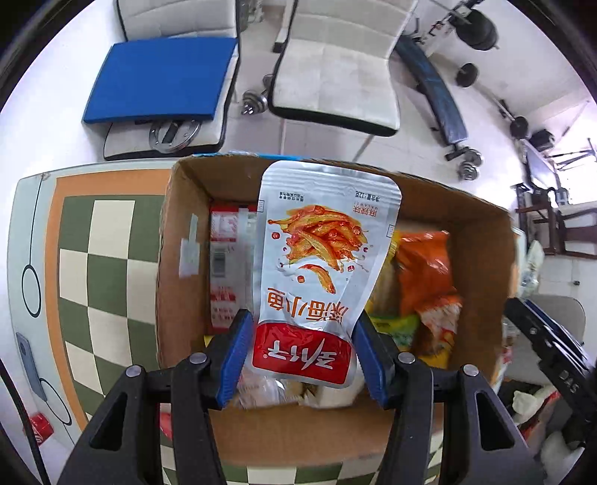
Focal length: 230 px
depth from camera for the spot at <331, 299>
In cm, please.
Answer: 10 cm
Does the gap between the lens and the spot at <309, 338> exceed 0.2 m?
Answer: No
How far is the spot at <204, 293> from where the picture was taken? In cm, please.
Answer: 21 cm
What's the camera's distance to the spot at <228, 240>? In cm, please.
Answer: 21 cm
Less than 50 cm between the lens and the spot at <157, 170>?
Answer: Yes
